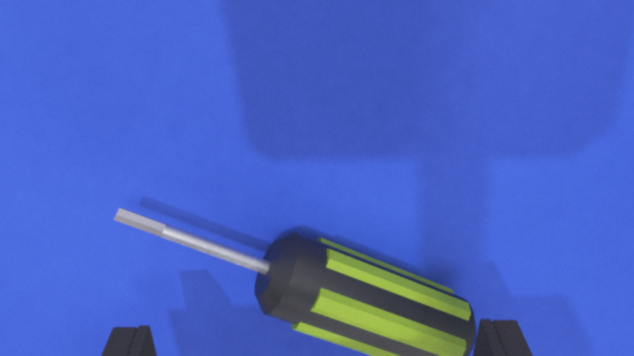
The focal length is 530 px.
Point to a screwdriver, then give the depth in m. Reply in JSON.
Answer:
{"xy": [342, 294], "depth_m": 0.113}

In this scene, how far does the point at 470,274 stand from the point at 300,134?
0.197 ft

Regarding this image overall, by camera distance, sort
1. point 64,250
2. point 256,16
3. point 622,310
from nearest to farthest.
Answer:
1. point 256,16
2. point 64,250
3. point 622,310

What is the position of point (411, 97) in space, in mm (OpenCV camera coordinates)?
(20, -17, 110)

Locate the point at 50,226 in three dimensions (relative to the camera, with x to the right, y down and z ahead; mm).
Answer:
(-62, 11, 122)

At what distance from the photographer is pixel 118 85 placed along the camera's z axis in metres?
0.105

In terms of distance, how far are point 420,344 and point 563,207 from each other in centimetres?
4.8

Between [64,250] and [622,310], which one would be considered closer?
[64,250]

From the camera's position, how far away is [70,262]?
0.421ft

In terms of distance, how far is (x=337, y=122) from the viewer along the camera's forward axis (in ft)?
0.367

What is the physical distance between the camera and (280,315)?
0.373 feet

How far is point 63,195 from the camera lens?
11.8cm

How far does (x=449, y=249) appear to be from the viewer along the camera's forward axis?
0.132 meters

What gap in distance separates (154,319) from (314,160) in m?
0.064

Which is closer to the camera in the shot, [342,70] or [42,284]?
[342,70]

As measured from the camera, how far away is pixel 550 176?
122mm

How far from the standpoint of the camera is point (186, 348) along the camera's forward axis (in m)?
0.146
